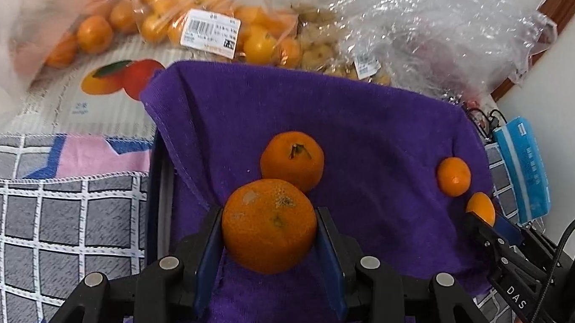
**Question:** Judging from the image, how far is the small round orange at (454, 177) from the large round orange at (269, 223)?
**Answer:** My estimate is 21.4 cm.

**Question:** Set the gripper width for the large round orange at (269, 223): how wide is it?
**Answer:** It's about 3.8 cm across.

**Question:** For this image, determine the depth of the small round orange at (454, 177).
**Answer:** Its depth is about 20.6 cm.

